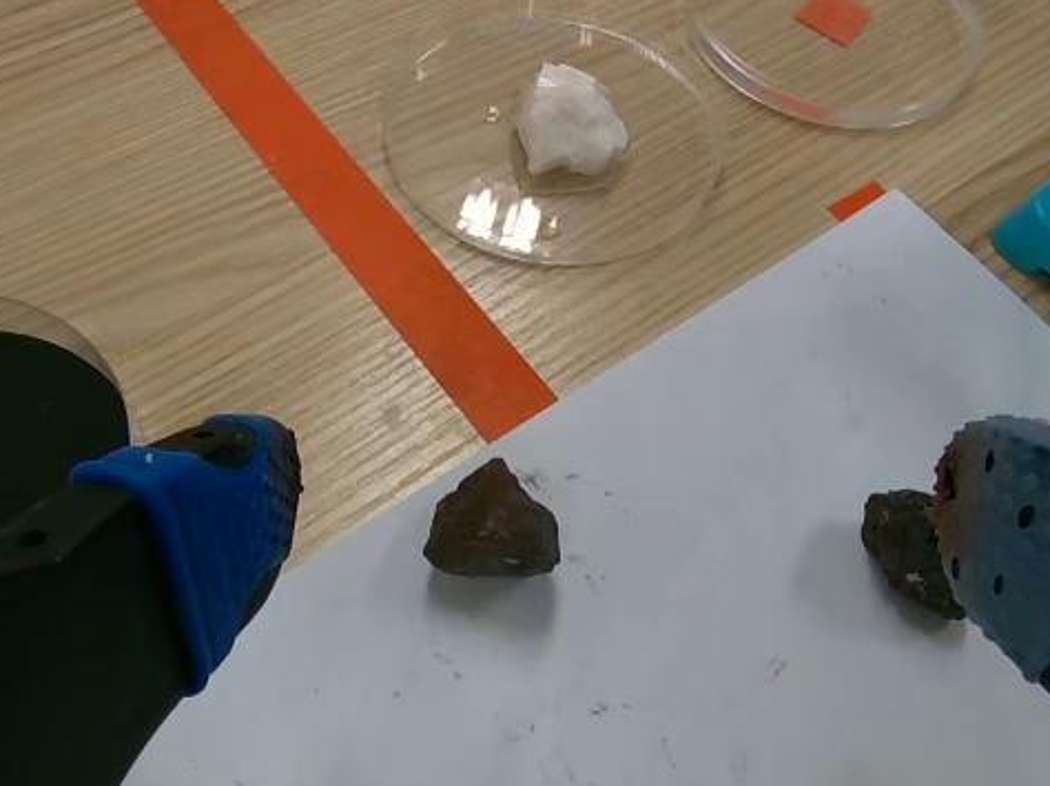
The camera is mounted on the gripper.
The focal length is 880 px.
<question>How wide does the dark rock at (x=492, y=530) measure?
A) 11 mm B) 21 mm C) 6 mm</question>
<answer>B</answer>
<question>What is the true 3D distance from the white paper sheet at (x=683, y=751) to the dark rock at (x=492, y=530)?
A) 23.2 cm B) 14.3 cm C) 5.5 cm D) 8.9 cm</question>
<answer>C</answer>
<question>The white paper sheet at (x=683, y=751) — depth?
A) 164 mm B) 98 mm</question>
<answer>A</answer>
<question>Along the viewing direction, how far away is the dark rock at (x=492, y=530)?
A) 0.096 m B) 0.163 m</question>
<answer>B</answer>
